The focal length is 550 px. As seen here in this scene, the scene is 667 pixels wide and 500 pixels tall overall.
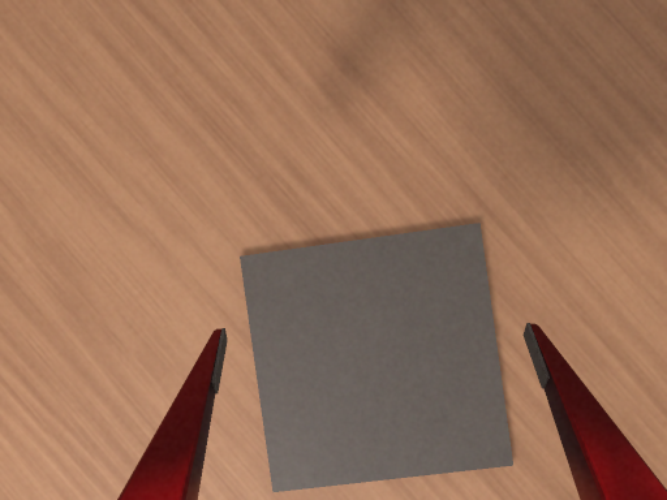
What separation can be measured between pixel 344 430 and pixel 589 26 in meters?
0.17

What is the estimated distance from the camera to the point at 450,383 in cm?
20.0

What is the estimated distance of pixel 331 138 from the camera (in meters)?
0.20

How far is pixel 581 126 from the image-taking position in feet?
0.65

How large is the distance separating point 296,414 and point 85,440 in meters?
0.08

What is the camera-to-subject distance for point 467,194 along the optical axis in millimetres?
201

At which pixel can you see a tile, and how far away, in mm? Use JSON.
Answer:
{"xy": [377, 358], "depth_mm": 201}

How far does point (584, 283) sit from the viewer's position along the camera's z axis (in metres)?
0.20

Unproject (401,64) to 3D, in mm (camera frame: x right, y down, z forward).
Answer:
(25, -68, 201)

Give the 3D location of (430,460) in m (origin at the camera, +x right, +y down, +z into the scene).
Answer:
(0.035, 0.077, 0.200)

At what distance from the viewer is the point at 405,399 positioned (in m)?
0.20

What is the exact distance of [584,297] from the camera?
0.652 ft

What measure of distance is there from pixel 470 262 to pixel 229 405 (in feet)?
0.34

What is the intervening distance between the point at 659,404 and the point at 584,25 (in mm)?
139

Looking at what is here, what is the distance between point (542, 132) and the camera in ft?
0.65
